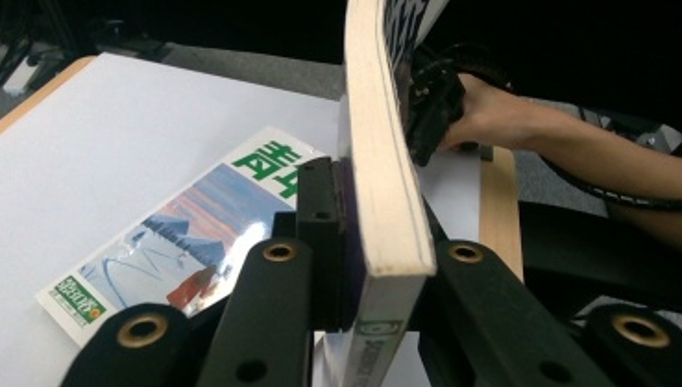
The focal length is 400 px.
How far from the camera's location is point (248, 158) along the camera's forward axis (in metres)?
0.395

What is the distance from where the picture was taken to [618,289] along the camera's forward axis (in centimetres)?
40.7

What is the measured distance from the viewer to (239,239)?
332mm

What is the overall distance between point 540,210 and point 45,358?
481mm

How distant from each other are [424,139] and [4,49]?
2031 millimetres

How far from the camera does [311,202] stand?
0.289 ft

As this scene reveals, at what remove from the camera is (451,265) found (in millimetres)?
74

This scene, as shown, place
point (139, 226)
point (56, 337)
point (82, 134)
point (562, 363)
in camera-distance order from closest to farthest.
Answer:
point (562, 363), point (56, 337), point (139, 226), point (82, 134)

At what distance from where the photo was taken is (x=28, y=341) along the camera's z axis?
0.277 m

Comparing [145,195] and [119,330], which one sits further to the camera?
[145,195]

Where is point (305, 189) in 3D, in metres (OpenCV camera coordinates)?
(-0.008, -0.001, 0.094)

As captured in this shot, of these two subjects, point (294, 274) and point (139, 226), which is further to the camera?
point (139, 226)

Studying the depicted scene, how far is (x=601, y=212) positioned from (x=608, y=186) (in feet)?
3.668

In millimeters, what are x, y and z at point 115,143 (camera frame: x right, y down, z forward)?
(-240, -53, 415)

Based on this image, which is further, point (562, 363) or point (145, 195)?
point (145, 195)

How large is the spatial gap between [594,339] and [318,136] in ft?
1.332

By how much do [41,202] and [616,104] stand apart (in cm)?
147.4

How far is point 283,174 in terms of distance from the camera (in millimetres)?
385

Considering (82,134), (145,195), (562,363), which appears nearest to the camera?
(562,363)

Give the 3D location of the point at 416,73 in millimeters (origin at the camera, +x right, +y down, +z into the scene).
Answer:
(65, -104, 350)

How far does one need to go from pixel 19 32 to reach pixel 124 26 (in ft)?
1.308

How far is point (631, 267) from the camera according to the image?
1.368ft

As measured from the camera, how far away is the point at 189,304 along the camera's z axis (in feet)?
0.952
